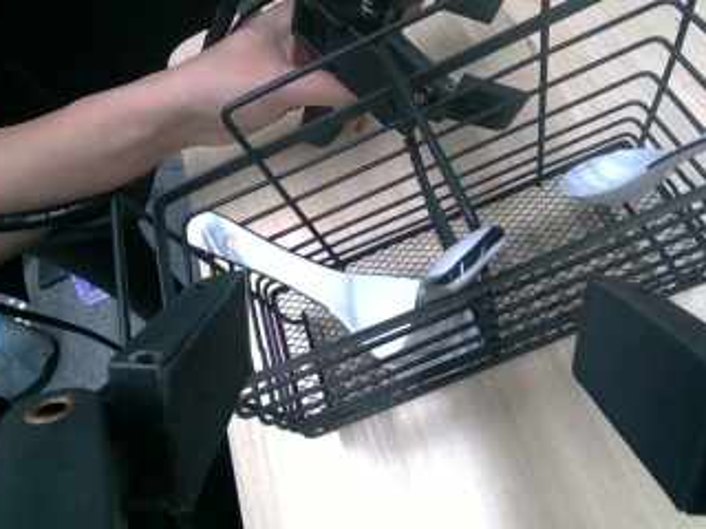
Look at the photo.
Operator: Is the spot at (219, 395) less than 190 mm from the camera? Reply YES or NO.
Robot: YES
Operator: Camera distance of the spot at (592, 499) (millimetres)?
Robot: 206 mm from the camera.
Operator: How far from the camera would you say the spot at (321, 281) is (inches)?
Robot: That's 8.1 in.
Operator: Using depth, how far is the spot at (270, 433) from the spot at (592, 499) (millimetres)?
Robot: approx 161 mm
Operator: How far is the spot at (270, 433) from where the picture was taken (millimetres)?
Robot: Its depth is about 264 mm.
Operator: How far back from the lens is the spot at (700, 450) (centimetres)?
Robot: It's about 6.6 cm away.
